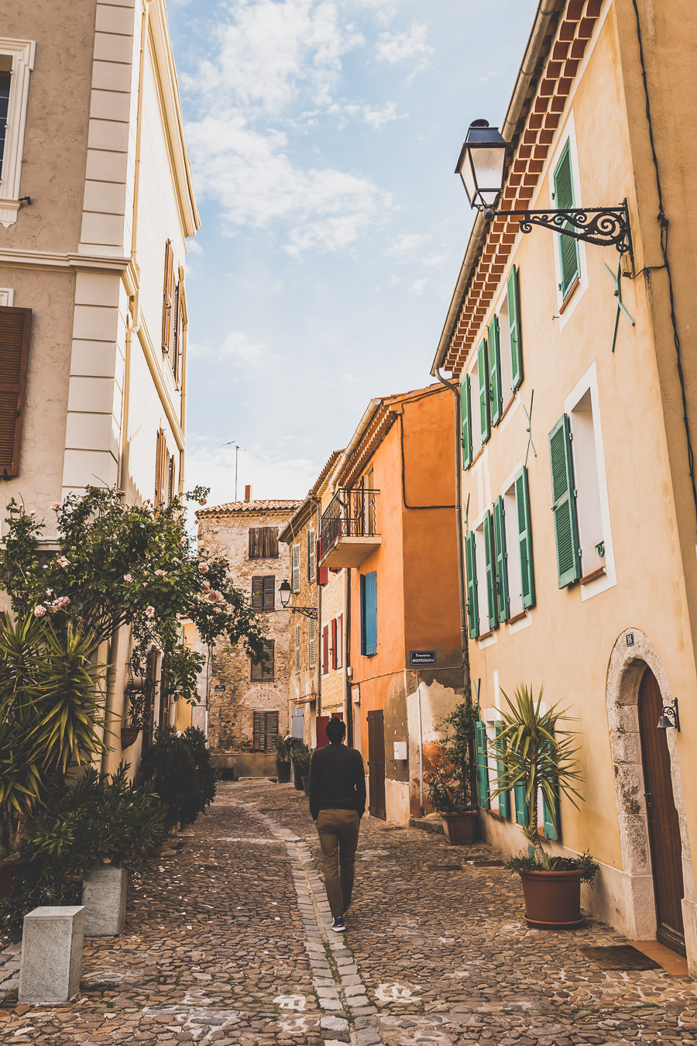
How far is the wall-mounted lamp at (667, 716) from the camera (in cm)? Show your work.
Endpoints: (676, 697), (679, 731)
Actual size ≈ 21.9 cm
Size in pixels = √((679 − 676)² + (731 − 697)²) = 34 px
Focal length ≈ 870 px
Depth = focal length × actual size ÷ size in pixels = 870 × 21.9 ÷ 34 = 560.4 cm
